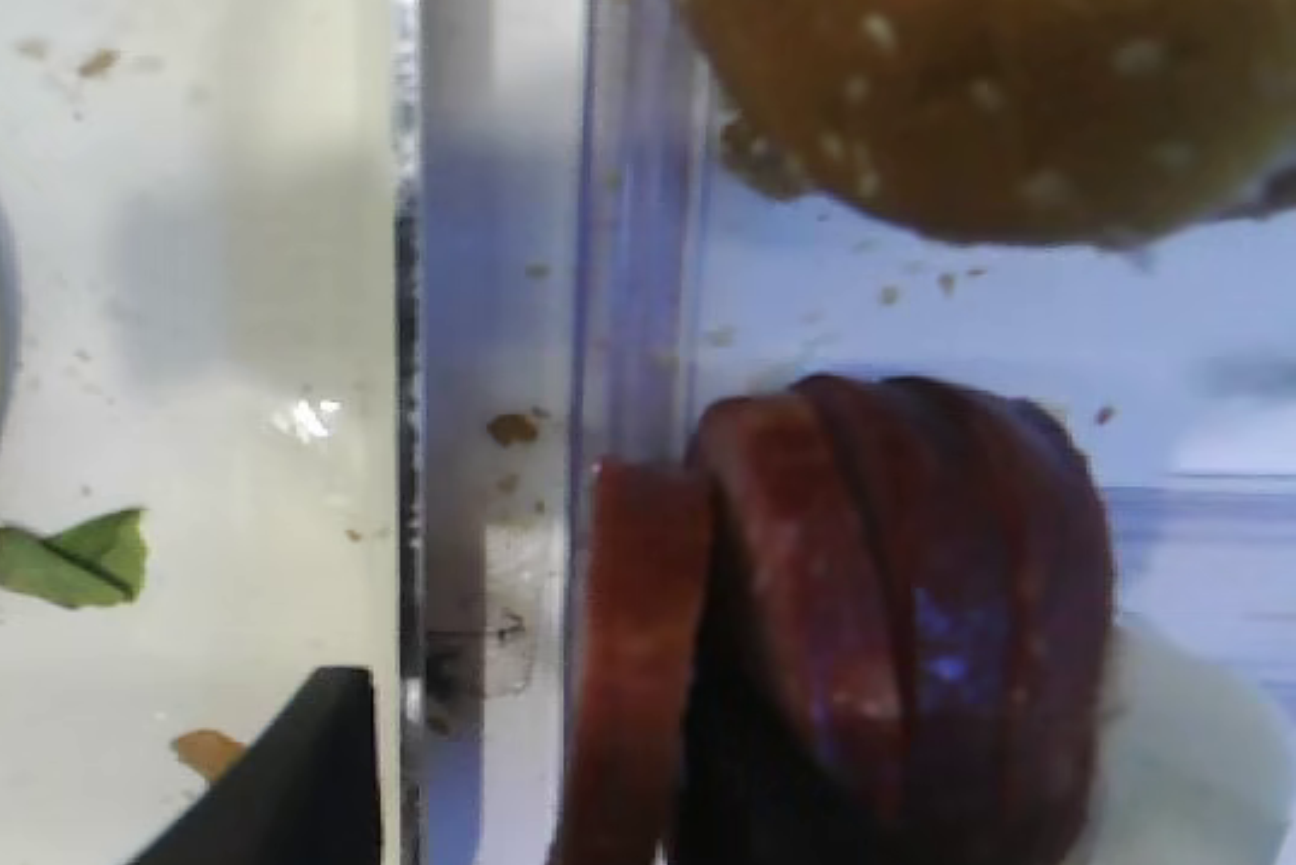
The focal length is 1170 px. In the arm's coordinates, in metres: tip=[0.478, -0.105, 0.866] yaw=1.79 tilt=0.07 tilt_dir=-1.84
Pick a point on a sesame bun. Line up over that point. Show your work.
Sesame bun: at (1008, 39)
Where the gripper would land: (550, 546)
Offset right in the picture ≈ 0.030 m
Offset up in the picture ≈ 0.070 m
Picture right, in the arm's axes = (cos(yaw), sin(yaw)) = (cos(1.79), sin(1.79)) = (-0.217, 0.976)
Picture up, in the arm's axes = (-sin(yaw), cos(yaw)) = (-0.976, -0.217)
Move = offset right × picture right + offset up × picture up = 0.030 × (-0.217, 0.976) + 0.070 × (-0.976, -0.217) = (-0.075, 0.014) m
New position = tip + move = (0.478, -0.105) + (-0.075, 0.014) = (0.403, -0.091) m
Distance to move = √((-0.075)² + 0.014²) = 0.076 m
Already lined up (within 0.02 m)? 0.076 ≥ 0.02, so no
